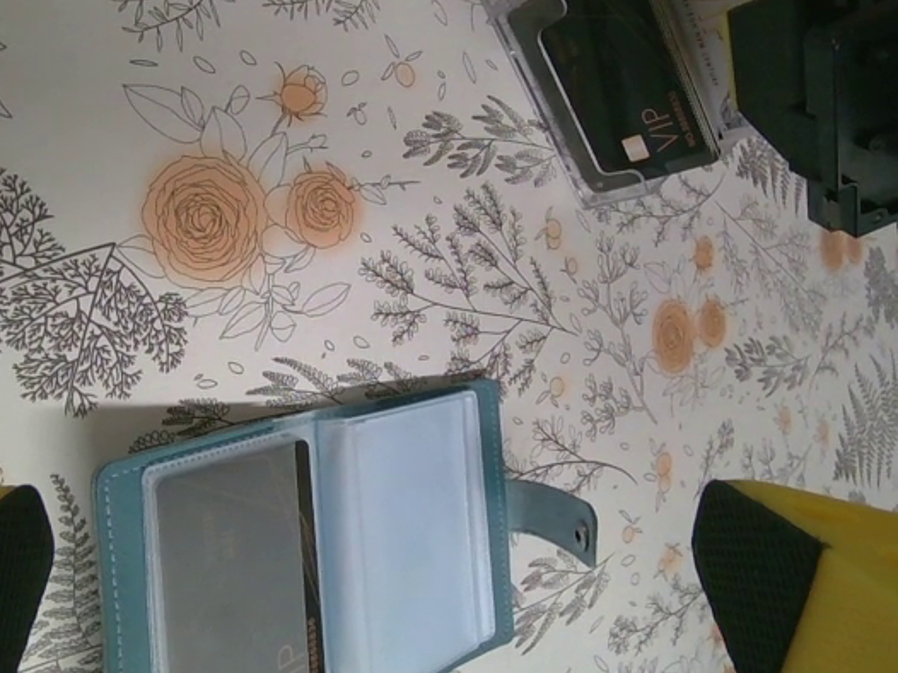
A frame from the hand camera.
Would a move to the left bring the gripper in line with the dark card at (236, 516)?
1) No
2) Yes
2
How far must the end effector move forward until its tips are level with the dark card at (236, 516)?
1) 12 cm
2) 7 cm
2
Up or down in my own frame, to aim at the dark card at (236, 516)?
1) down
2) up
1
